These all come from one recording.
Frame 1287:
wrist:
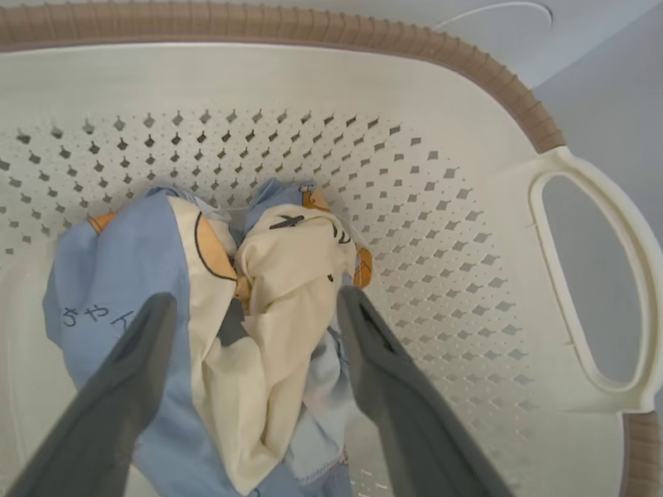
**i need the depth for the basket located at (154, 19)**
approx. 12.3 centimetres

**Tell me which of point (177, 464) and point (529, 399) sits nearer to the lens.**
point (177, 464)

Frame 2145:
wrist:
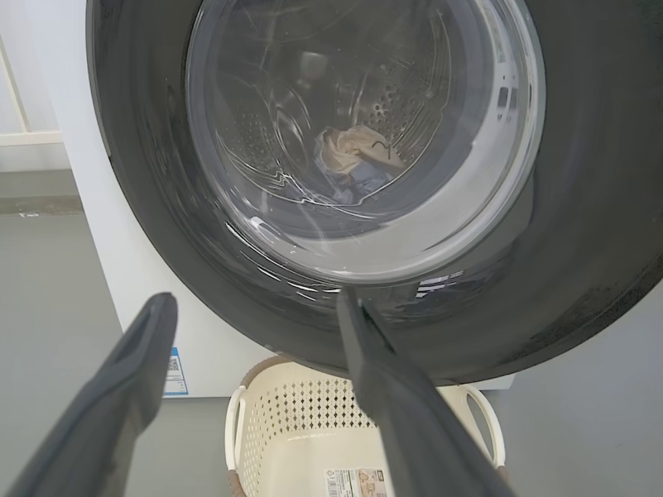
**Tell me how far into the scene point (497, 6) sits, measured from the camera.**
approx. 37.1 centimetres

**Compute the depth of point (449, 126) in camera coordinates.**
approx. 44.8 centimetres

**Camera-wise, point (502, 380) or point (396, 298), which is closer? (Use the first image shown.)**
point (502, 380)

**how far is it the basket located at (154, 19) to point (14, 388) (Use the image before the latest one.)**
approx. 19.7 centimetres

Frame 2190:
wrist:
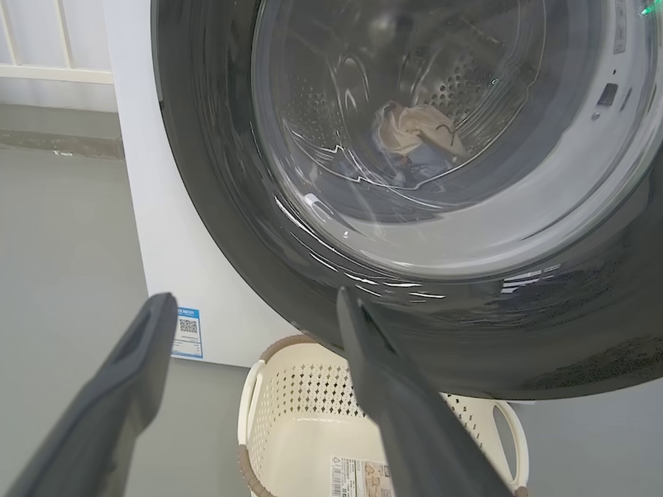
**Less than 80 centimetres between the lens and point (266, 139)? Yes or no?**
yes

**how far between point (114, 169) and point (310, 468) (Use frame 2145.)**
approx. 45.8 centimetres

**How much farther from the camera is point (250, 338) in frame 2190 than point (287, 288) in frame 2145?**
12.8 centimetres

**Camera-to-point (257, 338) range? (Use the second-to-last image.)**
approx. 42.8 centimetres

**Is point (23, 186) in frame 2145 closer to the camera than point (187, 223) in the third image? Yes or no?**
no

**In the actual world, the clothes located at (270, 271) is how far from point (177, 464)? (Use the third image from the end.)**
approx. 9.1 centimetres

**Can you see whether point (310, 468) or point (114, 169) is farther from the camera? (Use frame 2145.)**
point (310, 468)

